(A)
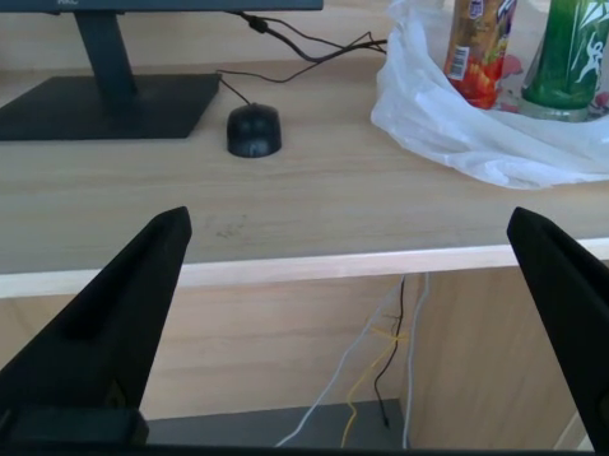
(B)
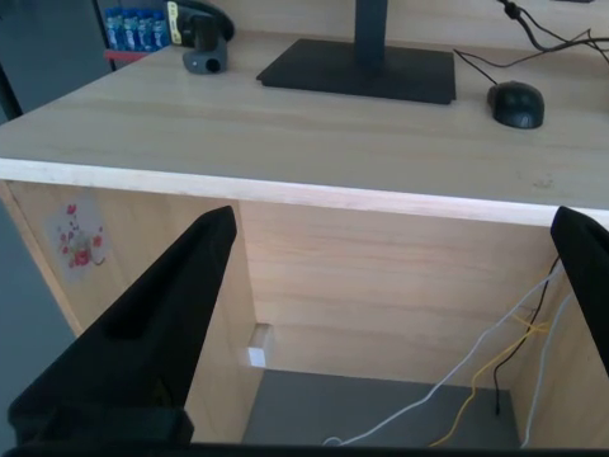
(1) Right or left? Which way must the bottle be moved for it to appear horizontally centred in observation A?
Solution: Left
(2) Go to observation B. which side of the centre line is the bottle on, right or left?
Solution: Left
